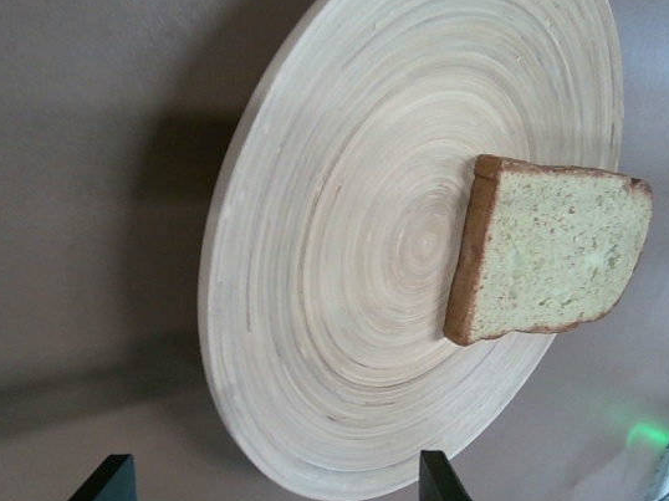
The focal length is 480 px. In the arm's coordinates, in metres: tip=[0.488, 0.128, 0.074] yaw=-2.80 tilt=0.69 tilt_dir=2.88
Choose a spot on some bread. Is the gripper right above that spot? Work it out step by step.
Bread: at (552, 240)
Going straight down, the gripper lands at: (229, 402)
Gap right in the image: about 0.228 m
Gap up in the image: about 0.014 m
Image right, in the arm's axes = (cos(yaw), sin(yaw)) = (cos(-2.80), sin(-2.80)) = (-0.942, -0.335)
Image up, in the arm's axes = (-sin(yaw), cos(yaw)) = (0.335, -0.942)
Move = gap right * image right + gap up * image up = 0.228 * (-0.942, -0.335) + 0.014 * (0.335, -0.942) = (-0.210, -0.090) m
Goal = tip + move = (0.488, 0.128) + (-0.210, -0.090) = (0.278, 0.038) m
Distance to move = sqrt((-0.210)^2 + (-0.090)^2) = 0.228 m
Lined up (within 0.02 m)? 0.228 >= 0.02, so no
